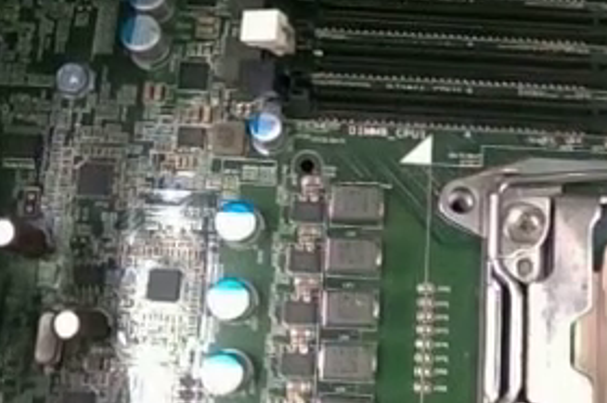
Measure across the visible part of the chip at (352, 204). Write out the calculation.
Actual size ≈ 1.1 cm
Edge pixels: (330, 204), (384, 204)
Size in the image = 384 − 330 = 54 px
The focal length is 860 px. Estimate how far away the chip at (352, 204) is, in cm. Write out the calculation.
Depth = focal length × actual size ÷ size in the image = 860 × 1.1 ÷ 54 = 17.5 cm
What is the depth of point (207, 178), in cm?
17.9
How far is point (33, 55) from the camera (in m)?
0.183
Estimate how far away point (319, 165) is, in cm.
18.1
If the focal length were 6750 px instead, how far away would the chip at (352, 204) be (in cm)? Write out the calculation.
Depth = focal length × actual size ÷ size in the image = 6750 × 1.1 ÷ 54 = 137.5 cm
